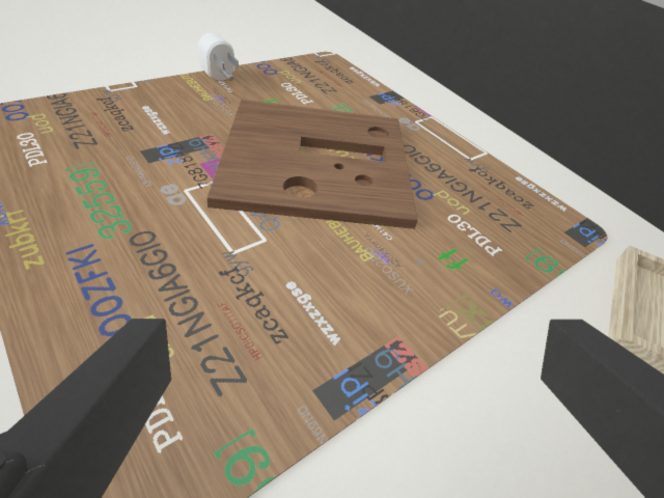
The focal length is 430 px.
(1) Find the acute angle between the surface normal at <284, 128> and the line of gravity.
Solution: around 0 deg
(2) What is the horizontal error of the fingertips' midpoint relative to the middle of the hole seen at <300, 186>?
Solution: around 169 millimetres
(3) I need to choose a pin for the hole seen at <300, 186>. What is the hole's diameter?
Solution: around 23 millimetres
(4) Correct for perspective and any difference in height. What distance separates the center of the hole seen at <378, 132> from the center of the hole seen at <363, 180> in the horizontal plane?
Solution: around 67 millimetres
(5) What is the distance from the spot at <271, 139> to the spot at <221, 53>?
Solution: around 113 millimetres
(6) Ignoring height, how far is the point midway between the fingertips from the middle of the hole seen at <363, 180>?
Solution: around 184 millimetres
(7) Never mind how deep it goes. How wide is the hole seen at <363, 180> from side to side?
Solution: around 13 millimetres
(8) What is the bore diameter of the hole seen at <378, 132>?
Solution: around 17 millimetres
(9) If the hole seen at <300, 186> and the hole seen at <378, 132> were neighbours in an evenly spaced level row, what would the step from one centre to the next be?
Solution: around 99 millimetres
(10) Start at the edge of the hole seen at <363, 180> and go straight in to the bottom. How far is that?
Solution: around 4 millimetres
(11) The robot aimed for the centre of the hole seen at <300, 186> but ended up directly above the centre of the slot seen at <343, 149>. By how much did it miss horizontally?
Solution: around 58 millimetres
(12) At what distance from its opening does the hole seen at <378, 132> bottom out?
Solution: around 3 millimetres
